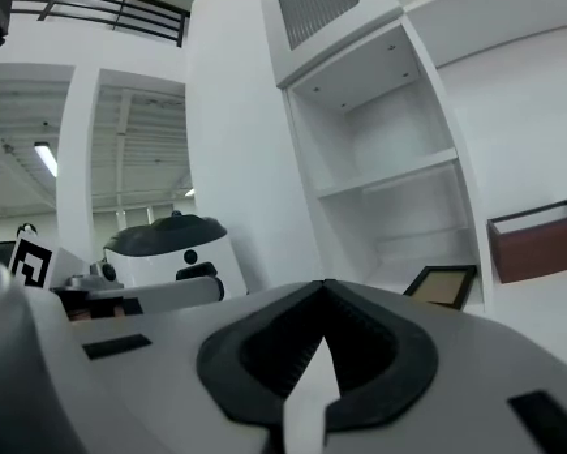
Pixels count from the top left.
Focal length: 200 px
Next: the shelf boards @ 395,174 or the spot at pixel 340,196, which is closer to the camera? The shelf boards @ 395,174
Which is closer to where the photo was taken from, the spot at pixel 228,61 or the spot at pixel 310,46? The spot at pixel 310,46
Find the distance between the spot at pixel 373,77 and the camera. 13.3 inches
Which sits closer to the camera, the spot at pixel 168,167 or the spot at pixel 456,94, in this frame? The spot at pixel 456,94
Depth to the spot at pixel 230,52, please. 37.0 inches
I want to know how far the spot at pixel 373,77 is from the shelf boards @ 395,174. 10.9 inches
